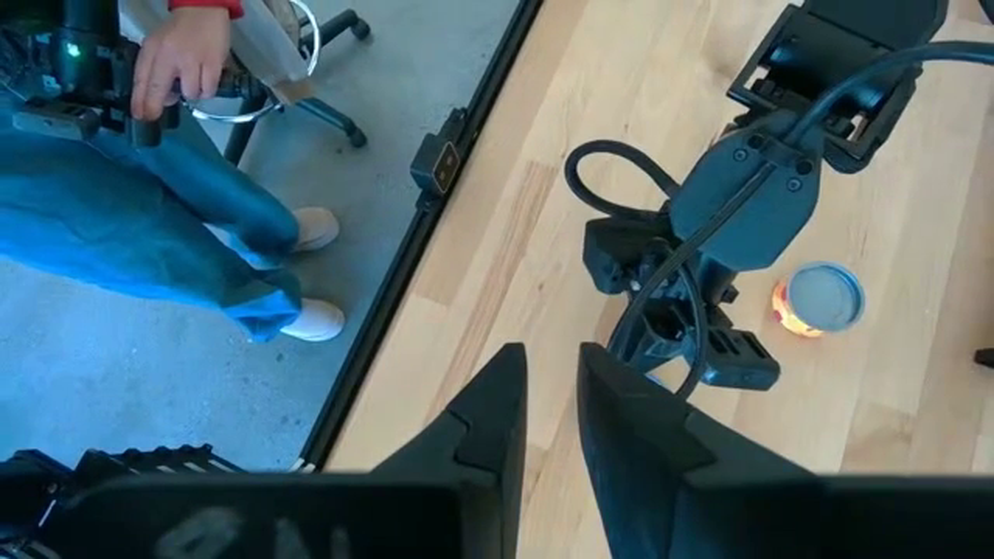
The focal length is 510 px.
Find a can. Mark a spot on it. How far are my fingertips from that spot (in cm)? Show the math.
Where the fingertips would meet: at (543, 362), depth: about 10.9 cm
Can: at (819, 300), depth: about 44.1 cm
Ahead = object depth - fingertip depth = 44.1 - 10.9 = 33.2 cm
Right of the fingertips: about 27.7 cm
Down from the fingertips: about 0.3 cm
Total distance = sqrt(ahead^2 + right^2 + down^2) = sqrt(33.2^2 + 27.7^2 + 0.3^2) = 43.2 cm
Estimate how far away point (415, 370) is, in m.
0.495
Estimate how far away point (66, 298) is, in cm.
144.3
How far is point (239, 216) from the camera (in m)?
1.082
